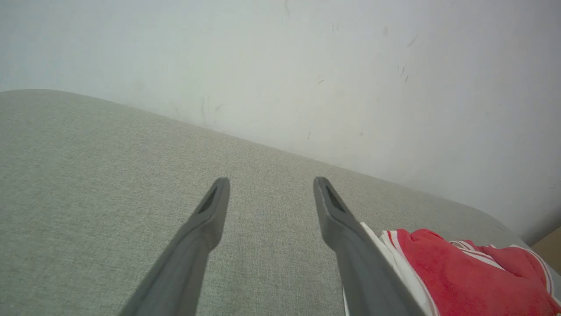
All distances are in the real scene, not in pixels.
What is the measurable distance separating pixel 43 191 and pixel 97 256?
0.290ft

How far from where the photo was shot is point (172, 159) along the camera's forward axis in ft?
0.88

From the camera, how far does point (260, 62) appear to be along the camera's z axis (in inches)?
18.07

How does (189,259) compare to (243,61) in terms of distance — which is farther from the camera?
(243,61)

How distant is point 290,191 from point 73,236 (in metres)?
0.22

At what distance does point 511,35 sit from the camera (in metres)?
0.43

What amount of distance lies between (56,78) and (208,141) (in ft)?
1.44

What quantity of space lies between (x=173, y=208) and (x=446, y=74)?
59.7 centimetres

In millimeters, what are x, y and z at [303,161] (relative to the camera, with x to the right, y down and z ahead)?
(48, 15, 396)

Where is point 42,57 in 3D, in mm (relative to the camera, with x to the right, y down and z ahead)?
(-509, -208, 440)

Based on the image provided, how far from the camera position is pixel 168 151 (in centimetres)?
28.4

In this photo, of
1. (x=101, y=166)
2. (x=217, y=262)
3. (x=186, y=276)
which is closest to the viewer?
(x=186, y=276)

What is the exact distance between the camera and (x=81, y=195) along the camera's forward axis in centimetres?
18.6

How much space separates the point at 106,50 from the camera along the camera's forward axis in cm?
43.9

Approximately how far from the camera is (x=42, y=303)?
120mm

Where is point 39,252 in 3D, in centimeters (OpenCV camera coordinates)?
(-16.5, 6.9, 14.1)

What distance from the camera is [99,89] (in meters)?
0.48

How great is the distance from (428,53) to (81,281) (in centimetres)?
62.6

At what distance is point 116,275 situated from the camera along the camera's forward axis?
14.6 centimetres

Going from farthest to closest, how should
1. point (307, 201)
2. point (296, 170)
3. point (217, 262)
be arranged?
point (296, 170)
point (307, 201)
point (217, 262)

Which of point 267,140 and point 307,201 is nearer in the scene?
point 307,201

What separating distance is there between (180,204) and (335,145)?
44.1cm

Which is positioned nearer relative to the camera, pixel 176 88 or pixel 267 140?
pixel 176 88
